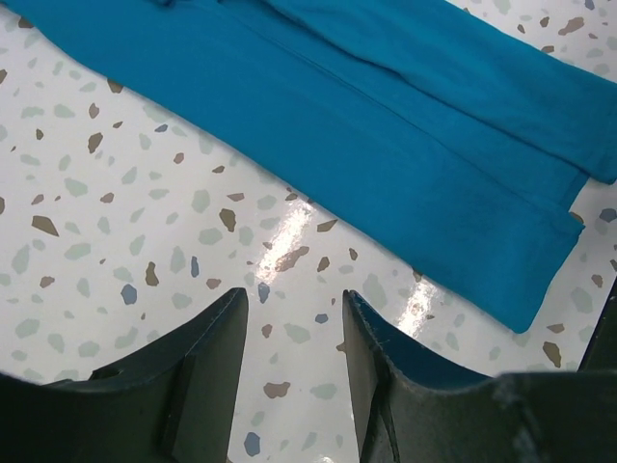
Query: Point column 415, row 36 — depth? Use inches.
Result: 13.4 inches
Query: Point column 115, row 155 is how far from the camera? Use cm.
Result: 31.4 centimeters
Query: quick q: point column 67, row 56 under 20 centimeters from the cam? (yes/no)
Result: no
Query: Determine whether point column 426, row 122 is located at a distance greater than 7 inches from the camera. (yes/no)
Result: yes
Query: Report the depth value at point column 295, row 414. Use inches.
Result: 10.8 inches
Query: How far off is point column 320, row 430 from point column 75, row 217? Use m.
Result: 0.254 meters
